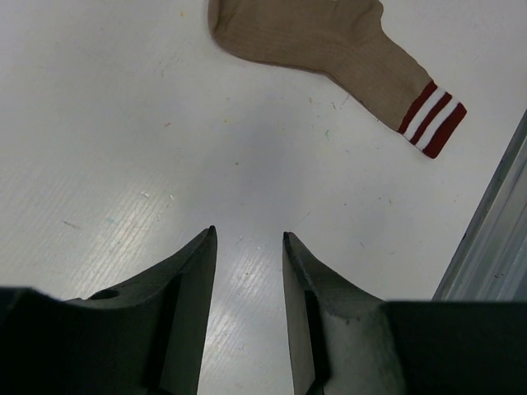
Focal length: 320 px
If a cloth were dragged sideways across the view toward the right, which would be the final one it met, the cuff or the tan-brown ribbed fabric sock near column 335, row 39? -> the cuff
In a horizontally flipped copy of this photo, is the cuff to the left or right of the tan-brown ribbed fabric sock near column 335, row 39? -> left
